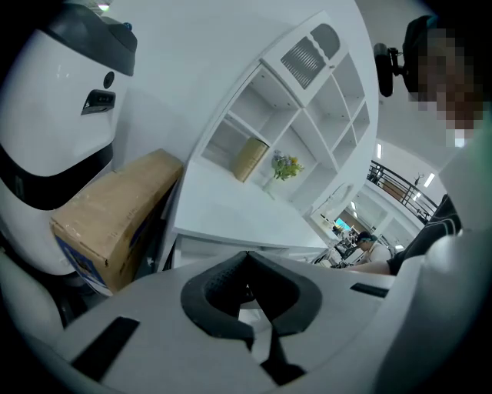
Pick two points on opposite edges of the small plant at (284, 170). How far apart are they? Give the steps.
Actual size ≈ 17.8 cm
Edge pixels: (281, 179), (290, 156)
Apparent size = √((290 - 281)² + (179 - 156)²) = 25 px
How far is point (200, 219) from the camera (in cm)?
24.2
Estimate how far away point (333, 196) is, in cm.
156.0
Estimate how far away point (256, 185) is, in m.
0.835
